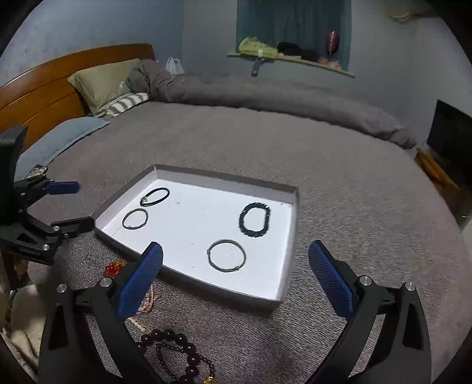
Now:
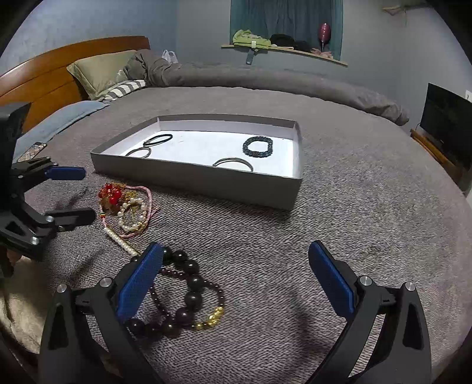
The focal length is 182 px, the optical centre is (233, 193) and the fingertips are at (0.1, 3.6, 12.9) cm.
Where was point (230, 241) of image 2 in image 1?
[220, 330]
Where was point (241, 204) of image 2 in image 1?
[231, 301]
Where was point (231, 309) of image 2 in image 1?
[219, 377]
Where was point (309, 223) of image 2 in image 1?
[289, 318]
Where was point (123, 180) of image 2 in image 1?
[124, 257]
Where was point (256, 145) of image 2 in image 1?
[252, 217]
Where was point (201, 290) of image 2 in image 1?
[197, 363]
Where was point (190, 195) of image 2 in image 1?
[186, 288]
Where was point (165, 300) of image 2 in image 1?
[171, 366]
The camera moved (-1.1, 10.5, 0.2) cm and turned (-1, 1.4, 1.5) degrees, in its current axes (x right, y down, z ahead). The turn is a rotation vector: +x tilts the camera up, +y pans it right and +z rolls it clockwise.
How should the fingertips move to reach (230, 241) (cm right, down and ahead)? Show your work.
Same point in image 1: (220, 330)
Lens distortion: too large to triangulate
Estimated depth ≈ 15.9 cm
Right of the camera = (x - centre x) × depth / focal length = (230 - 233) × 15.9 / 182 = -0.3 cm
Down from the camera = (y - centre y) × depth / focal length = (241 - 193) × 15.9 / 182 = 4.2 cm
From the fingertips = (right, down, depth) - fingertips = (-0.3, 4.2, 15.9) - (0.1, 3.6, 12.9) = (-0.4, 0.6, 3.0) cm
Would the fingertips close on that exact spot? no
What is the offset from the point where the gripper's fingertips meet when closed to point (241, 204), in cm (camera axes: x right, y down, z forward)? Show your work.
Same point in image 1: (231, 301)
Lens distortion: too large to triangulate
Estimated depth ≈ 17.8 cm
Right of the camera = (x - centre x) × depth / focal length = (241 - 233) × 17.8 / 182 = 0.8 cm
Down from the camera = (y - centre y) × depth / focal length = (204 - 193) × 17.8 / 182 = 1.1 cm
From the fingertips = (right, down, depth) - fingertips = (0.8, 1.1, 17.8) - (0.1, 3.6, 12.9) = (0.7, -2.5, 4.9) cm
Would the fingertips close on that exact spot? no
